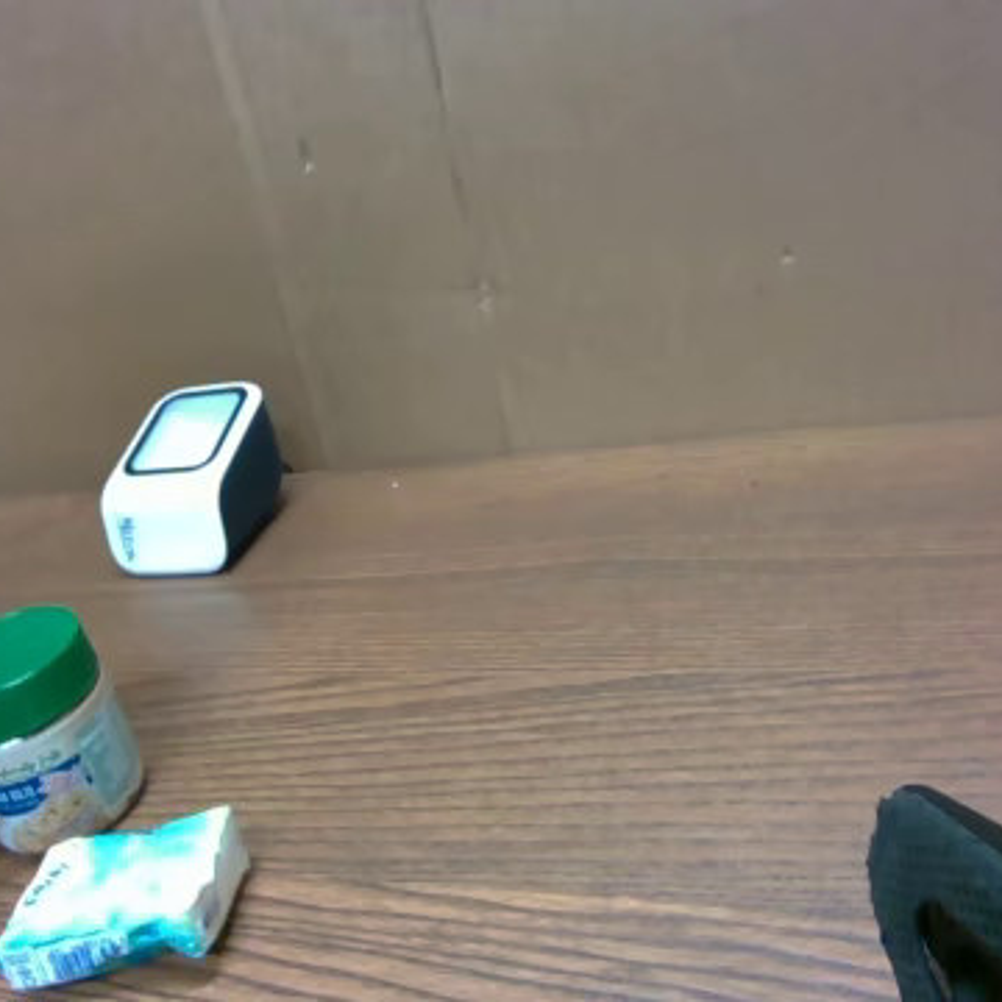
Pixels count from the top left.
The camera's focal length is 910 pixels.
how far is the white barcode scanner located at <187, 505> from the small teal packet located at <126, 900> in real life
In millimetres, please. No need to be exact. As the crow flies, the small teal packet located at <126, 900> to the white barcode scanner located at <187, 505> is 294mm.
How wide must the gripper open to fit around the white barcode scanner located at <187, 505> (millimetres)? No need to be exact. To fit around the white barcode scanner located at <187, 505>, the fingers should spread 117mm.
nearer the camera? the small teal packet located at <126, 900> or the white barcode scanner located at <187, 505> Between the white barcode scanner located at <187, 505> and the small teal packet located at <126, 900>, the nearer to the camera turns out to be the small teal packet.
